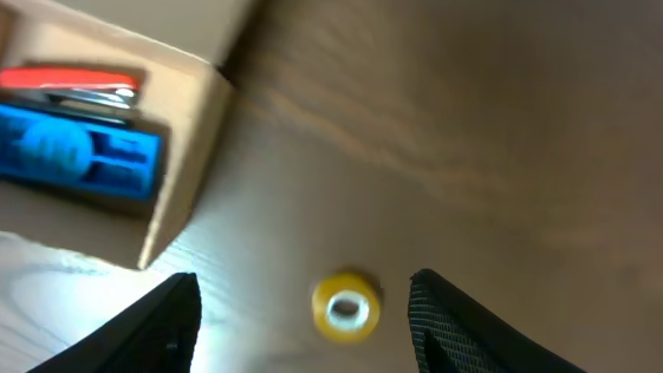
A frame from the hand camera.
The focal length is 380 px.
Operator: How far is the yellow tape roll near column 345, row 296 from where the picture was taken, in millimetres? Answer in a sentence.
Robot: The distance from the camera to the yellow tape roll near column 345, row 296 is 334mm.
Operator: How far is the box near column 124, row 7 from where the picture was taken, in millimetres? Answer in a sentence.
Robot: The distance from the camera to the box near column 124, row 7 is 236mm.
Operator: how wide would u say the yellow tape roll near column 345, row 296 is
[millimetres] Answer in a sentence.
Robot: Side to side, the width of the yellow tape roll near column 345, row 296 is about 59mm.
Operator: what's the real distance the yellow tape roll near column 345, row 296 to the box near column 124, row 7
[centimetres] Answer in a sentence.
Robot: Going straight from the yellow tape roll near column 345, row 296 to the box near column 124, row 7 covers 27.8cm.
